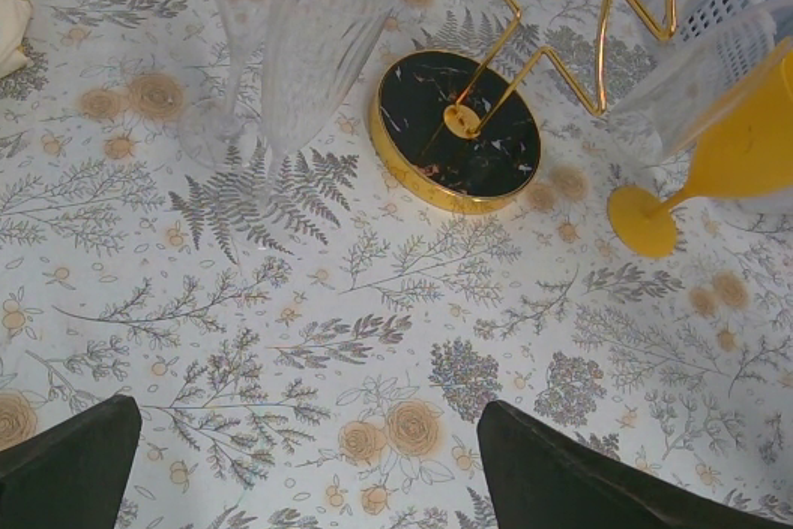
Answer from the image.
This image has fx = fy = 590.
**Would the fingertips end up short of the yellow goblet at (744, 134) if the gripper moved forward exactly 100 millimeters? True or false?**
True.

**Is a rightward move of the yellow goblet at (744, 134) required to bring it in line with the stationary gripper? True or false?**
False.

